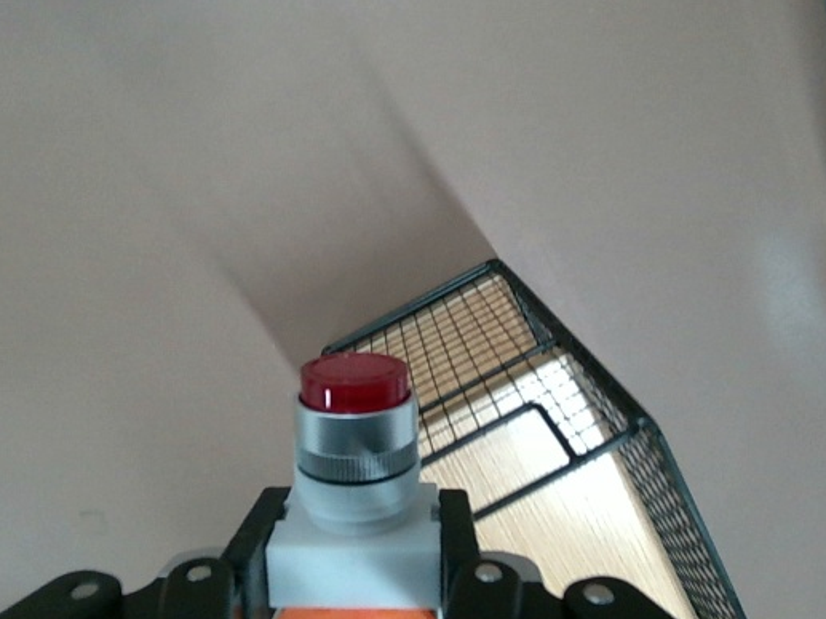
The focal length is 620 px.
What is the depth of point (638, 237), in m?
0.478
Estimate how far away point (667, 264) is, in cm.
48.8
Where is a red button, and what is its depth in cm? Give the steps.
Location: (344, 383)
Edge pixels: (302, 383), (408, 383)
Span in the image = 408 − 302 = 106 px
True span ≈ 2.2 cm
Distance = focal length × true span ÷ span in the image = 620 × 2.2 ÷ 106 = 12.9 cm
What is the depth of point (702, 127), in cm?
45.5
